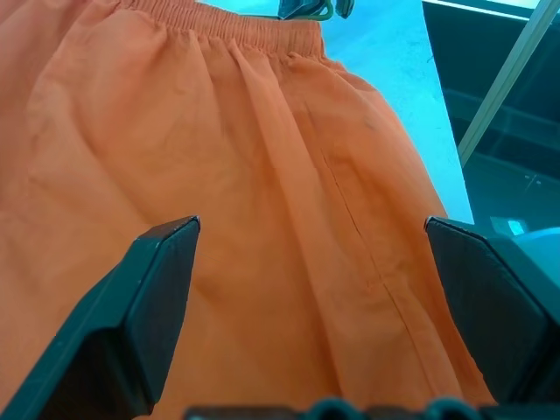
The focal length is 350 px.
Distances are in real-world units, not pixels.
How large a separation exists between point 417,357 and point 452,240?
0.05 meters

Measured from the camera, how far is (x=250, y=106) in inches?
7.77

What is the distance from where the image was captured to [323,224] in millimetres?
146

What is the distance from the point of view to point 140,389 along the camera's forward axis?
0.07 m

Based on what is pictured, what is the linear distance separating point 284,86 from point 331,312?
0.14 metres

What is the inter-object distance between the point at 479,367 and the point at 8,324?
0.15 m

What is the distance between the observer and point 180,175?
0.544 feet

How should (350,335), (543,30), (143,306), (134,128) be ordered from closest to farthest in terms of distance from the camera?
(143,306)
(350,335)
(134,128)
(543,30)

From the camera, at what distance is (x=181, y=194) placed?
15.9cm

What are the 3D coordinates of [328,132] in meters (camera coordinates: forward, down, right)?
(0.182, -0.041, 0.025)

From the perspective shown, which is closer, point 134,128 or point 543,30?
point 134,128

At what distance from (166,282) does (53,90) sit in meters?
0.17

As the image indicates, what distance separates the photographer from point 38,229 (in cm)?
14.6

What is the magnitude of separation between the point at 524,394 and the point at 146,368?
2.88 inches

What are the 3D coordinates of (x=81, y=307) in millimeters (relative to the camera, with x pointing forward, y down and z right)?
(62, 18, -36)

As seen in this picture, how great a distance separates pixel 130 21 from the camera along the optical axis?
0.713 ft

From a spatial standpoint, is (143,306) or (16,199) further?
(16,199)

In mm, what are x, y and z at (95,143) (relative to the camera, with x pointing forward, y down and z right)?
(172, -34, -93)

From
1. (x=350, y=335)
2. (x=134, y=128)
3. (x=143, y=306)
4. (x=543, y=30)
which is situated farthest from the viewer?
(x=543, y=30)

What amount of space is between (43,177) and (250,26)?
159mm

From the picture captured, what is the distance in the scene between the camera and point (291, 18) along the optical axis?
25.1cm

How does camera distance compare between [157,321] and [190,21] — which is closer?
[157,321]

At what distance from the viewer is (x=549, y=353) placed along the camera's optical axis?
0.06 metres
